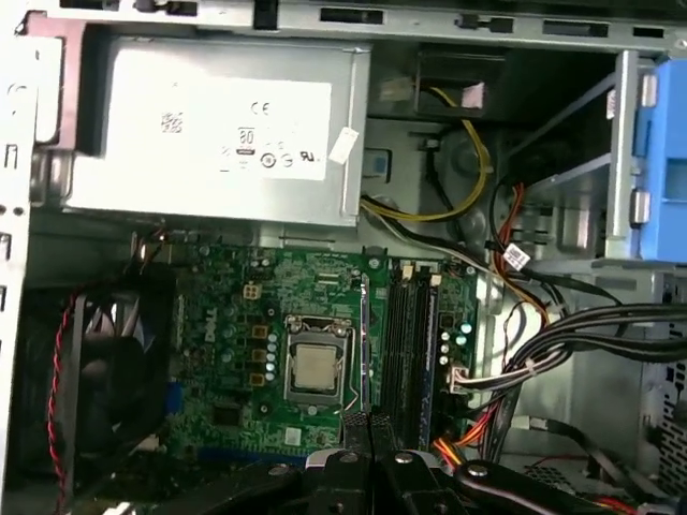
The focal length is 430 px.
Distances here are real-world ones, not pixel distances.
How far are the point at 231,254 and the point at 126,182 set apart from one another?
0.144 m

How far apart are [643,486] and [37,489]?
1.154 ft

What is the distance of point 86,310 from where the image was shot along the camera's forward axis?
19.0cm

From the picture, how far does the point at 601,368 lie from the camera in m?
0.334

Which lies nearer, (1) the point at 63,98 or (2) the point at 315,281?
(1) the point at 63,98

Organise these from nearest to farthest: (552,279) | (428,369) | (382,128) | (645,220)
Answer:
(645,220)
(552,279)
(428,369)
(382,128)

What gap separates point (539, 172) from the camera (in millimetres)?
262

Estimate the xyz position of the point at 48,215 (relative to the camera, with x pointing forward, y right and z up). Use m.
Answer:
(0.192, -0.133, 0.021)

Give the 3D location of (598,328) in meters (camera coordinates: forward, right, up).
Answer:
(0.251, 0.153, -0.040)

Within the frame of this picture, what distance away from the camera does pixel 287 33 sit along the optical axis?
0.588 feet

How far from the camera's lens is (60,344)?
186 mm

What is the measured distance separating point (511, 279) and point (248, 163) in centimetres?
20.8

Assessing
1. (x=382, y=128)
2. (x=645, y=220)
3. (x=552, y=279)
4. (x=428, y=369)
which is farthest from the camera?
(x=382, y=128)

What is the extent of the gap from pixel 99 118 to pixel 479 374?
0.981 ft

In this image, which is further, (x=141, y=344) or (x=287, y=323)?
(x=287, y=323)

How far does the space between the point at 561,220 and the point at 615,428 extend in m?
0.170

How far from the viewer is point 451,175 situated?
0.333m

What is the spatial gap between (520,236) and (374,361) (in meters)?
0.146

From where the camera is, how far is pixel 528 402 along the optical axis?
1.096ft

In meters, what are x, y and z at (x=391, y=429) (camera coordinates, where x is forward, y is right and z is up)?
(0.137, 0.016, -0.054)

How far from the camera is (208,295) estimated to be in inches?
12.98

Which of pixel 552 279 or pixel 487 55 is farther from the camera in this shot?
pixel 552 279

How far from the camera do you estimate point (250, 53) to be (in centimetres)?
18.6
